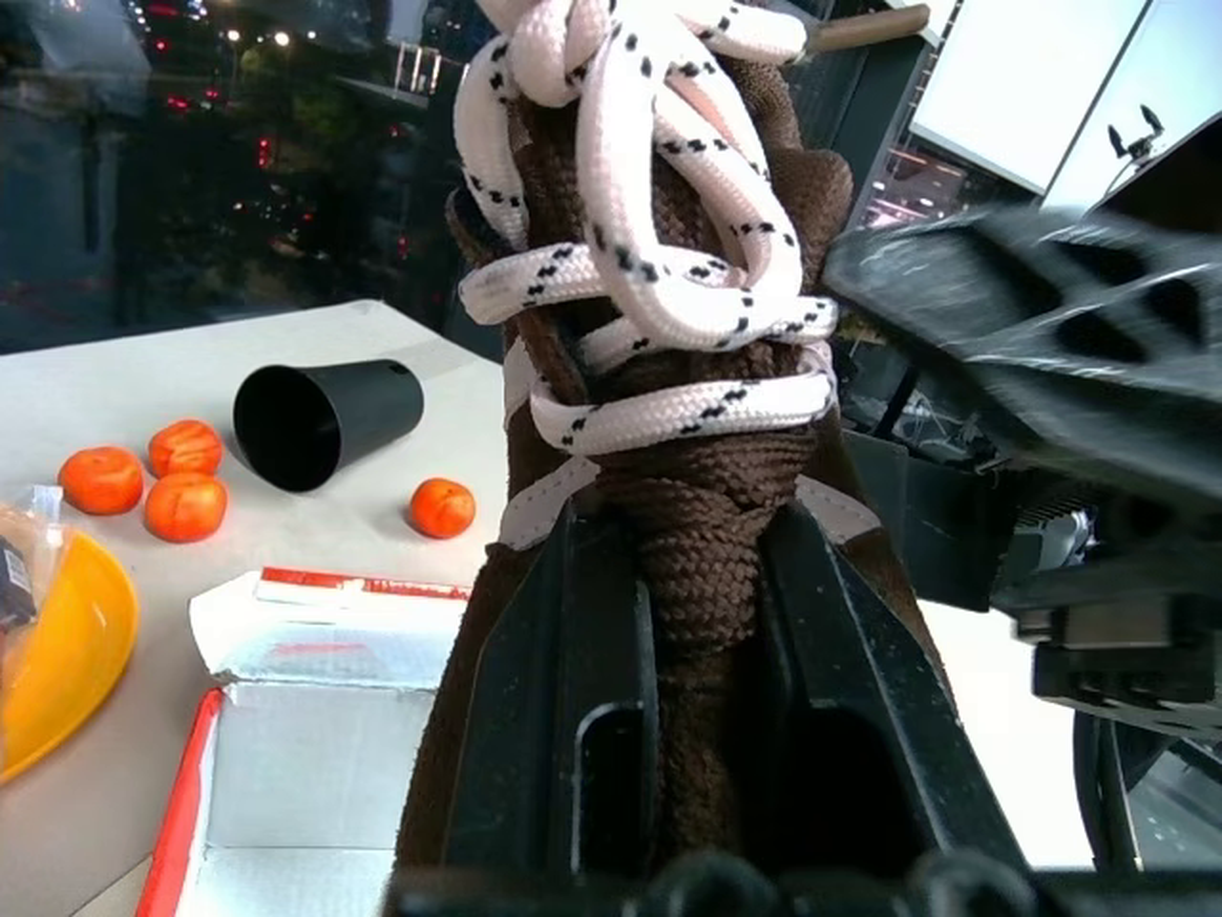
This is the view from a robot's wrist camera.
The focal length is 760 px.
measured depth of the black cup seen at (302, 444) (inches)	20.4
the black cup seen at (302, 444) width across (inches)	2.9
the black cup seen at (302, 444) long side (inches)	4.8
the yellow plate seen at (65, 667) depth from viewpoint (inches)	12.4
